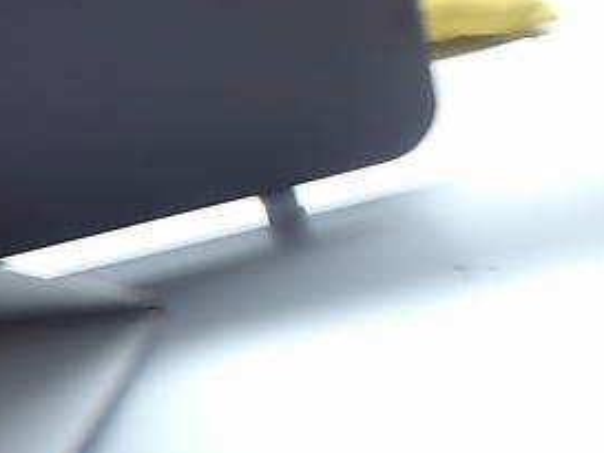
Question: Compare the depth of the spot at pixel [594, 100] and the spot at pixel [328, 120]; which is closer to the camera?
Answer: The spot at pixel [328, 120]

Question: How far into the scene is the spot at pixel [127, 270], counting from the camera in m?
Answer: 0.617 m

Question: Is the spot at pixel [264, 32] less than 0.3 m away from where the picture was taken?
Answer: Nope

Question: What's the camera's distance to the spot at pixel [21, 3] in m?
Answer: 0.514 m

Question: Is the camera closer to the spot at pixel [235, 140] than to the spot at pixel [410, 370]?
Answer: Nope

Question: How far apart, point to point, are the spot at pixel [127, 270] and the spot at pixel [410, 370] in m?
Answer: 0.218 m

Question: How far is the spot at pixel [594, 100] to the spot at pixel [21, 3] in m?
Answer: 0.380 m

